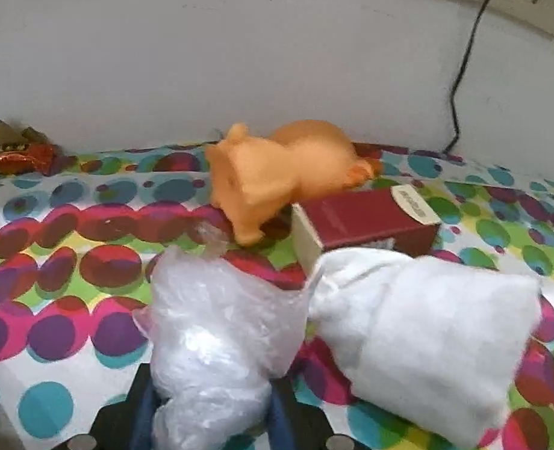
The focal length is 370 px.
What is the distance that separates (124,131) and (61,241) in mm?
102

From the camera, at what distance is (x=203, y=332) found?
0.09m

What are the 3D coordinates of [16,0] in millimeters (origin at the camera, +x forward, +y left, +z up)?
(161, 154, 154)

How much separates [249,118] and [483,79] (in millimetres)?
165

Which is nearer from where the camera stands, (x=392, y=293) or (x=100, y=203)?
(x=392, y=293)

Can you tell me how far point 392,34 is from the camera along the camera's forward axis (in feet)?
0.65

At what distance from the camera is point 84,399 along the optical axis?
0.366 ft

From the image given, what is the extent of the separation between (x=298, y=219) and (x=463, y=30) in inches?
6.76

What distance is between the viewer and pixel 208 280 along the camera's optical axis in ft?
0.33

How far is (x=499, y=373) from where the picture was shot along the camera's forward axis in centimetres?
8.1

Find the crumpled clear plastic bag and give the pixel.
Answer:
(216, 341)

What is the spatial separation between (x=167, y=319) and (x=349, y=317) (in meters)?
0.05

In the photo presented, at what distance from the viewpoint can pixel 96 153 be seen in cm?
23.9

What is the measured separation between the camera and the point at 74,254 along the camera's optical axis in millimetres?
162

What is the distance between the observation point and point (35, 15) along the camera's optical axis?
172mm

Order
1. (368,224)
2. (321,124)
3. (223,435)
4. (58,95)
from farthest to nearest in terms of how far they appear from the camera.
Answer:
(58,95)
(321,124)
(368,224)
(223,435)

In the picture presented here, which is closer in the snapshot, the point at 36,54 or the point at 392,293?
the point at 392,293

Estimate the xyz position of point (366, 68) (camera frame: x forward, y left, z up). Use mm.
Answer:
(214, -59, 98)
